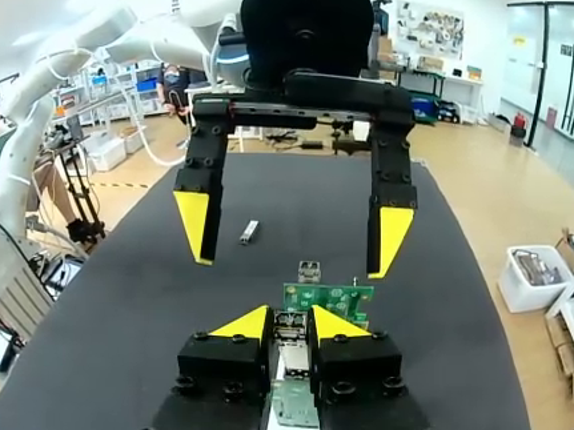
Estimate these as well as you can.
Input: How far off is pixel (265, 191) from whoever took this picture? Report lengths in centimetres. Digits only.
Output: 59.4
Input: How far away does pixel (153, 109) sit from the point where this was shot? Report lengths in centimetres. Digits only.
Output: 423.2
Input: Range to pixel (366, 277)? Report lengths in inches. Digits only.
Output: 15.1
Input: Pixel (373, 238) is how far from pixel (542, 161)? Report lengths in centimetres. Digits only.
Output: 397.8
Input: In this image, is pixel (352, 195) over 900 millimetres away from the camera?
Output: no
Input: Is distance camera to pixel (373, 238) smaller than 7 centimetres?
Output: no
